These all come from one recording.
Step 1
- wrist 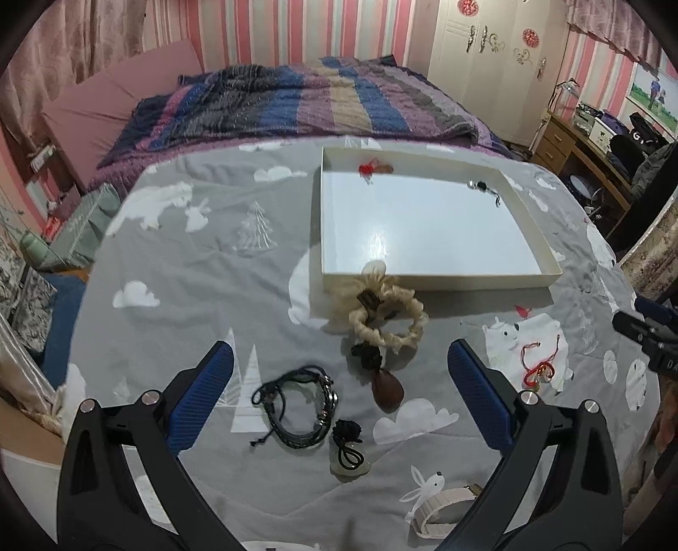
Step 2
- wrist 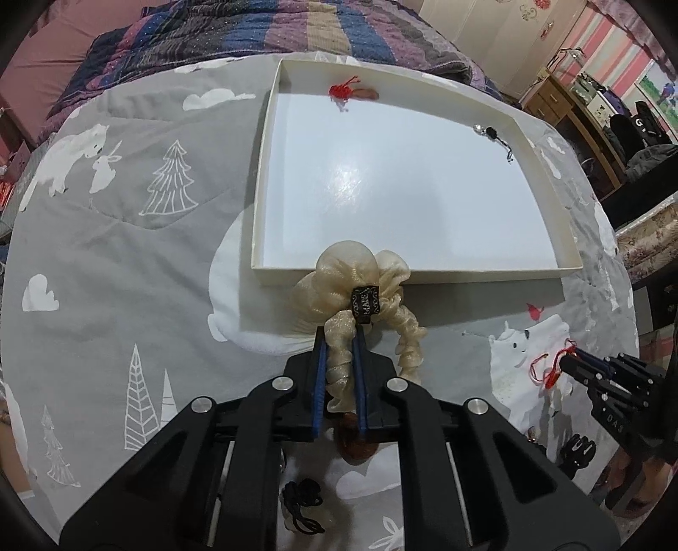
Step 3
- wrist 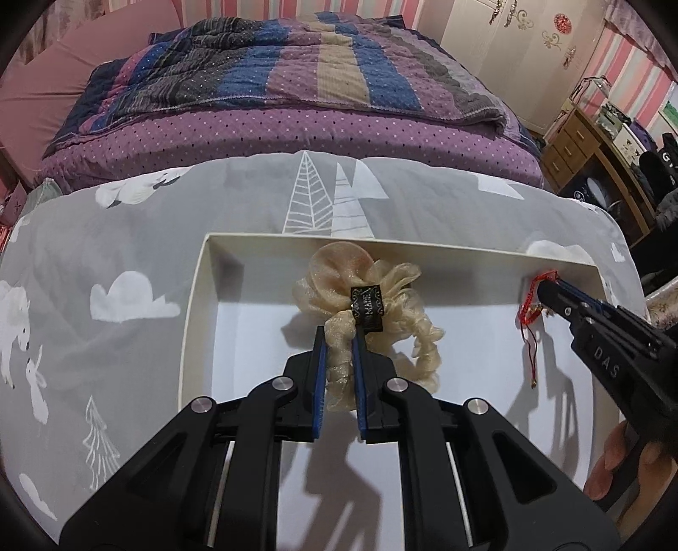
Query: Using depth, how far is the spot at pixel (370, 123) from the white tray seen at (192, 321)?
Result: about 752 mm
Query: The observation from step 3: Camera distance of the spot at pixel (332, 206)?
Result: about 178 mm
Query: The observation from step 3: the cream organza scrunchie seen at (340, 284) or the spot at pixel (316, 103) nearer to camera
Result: the cream organza scrunchie seen at (340, 284)
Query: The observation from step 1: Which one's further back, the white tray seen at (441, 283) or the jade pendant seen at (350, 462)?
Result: the white tray
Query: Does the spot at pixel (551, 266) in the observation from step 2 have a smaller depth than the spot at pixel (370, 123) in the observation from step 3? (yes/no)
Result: yes
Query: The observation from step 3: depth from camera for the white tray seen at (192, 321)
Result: about 104 mm
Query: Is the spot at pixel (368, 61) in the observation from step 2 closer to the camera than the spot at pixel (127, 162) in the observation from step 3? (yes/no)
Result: no
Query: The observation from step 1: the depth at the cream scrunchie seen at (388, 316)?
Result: about 256 mm
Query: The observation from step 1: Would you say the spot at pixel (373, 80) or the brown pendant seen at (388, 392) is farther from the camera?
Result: the spot at pixel (373, 80)
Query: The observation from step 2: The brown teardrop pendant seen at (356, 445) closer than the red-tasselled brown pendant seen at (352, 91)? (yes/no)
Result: yes
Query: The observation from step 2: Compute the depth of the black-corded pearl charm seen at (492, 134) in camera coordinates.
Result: about 280 mm
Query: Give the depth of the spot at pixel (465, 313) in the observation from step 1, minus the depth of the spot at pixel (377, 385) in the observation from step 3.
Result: 183 mm
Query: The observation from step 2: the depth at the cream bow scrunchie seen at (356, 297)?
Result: about 121 mm
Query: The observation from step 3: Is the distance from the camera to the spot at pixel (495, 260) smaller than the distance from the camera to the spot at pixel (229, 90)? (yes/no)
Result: yes
